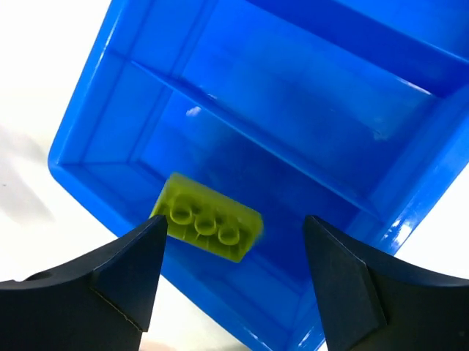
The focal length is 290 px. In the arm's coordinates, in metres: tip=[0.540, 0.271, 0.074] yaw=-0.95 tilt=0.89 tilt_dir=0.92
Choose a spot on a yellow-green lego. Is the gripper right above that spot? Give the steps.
Yellow-green lego: pixel (207, 219)
Going straight down, the gripper lands at: (234, 220)
Error right in the image ≈ -0.012 m
Error up in the image ≈ 0.000 m
Image right, in the arm's axes = (cos(yaw), sin(yaw)) = (cos(-0.95), sin(-0.95)) = (0.582, -0.813)
Image up, in the arm's axes = (-sin(yaw), cos(yaw)) = (0.813, 0.582)
Move = error right * image right + error up * image up = -0.012 * (0.582, -0.813) + 0.000 * (0.813, 0.582) = (-0.007, 0.010) m
Goal = tip + move = (0.540, 0.271) + (-0.007, 0.010) = (0.533, 0.281) m
Length of the move = sqrt((-0.007)^2 + 0.010^2) = 0.012 m
Lined up (within 0.02 m)? 0.012 < 0.02, so yes
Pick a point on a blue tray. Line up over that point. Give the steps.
Blue tray: pixel (321, 107)
Going straight down, the gripper lands at: (234, 220)
Error right in the image ≈ 0.038 m
Error up in the image ≈ 0.072 m
Image right, in the arm's axes = (cos(yaw), sin(yaw)) = (cos(-0.95), sin(-0.95)) = (0.582, -0.813)
Image up, in the arm's axes = (-sin(yaw), cos(yaw)) = (0.813, 0.582)
Move = error right * image right + error up * image up = 0.038 * (0.582, -0.813) + 0.072 * (0.813, 0.582) = (0.081, 0.011) m
Goal = tip + move = (0.540, 0.271) + (0.081, 0.011) = (0.621, 0.282) m
Length of the move = sqrt(0.081^2 + 0.011^2) = 0.082 m
Lined up to begin with (within 0.02 m)? 0.082 >= 0.02, so no
